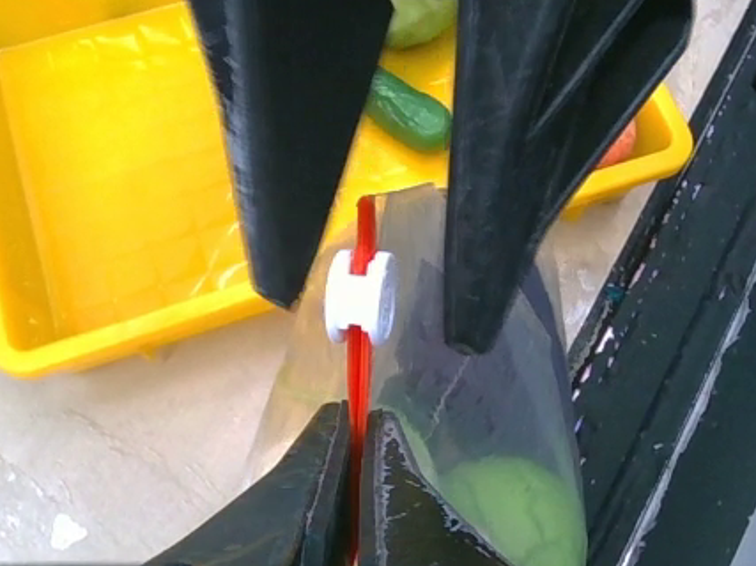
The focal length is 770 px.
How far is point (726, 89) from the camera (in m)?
0.493
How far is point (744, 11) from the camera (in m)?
0.516
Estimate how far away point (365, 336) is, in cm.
13.3
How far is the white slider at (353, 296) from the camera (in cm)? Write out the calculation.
True size ≈ 1.2 cm
Edge pixels: (324, 295), (393, 298)
Apparent size = √((393 - 324)² + (298 - 295)²) = 69 px
Distance from the camera = focal length · true size / apparent size = 770 · 1.2 / 69 = 13.4 cm
